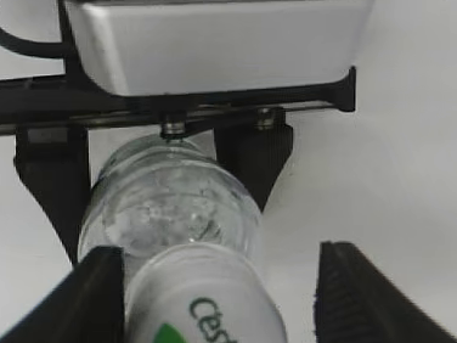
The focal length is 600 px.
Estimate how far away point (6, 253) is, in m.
0.268
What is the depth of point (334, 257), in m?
0.110
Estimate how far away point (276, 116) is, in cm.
21.2
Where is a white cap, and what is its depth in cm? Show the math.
Location: (207, 335)
Edges: (128, 337), (286, 337)
Apparent span = 286 − 128 = 158 px
True span ≈ 2.9 cm
Depth = focal length × true span / apparent span = 600 × 2.9 / 158 = 11.0 cm
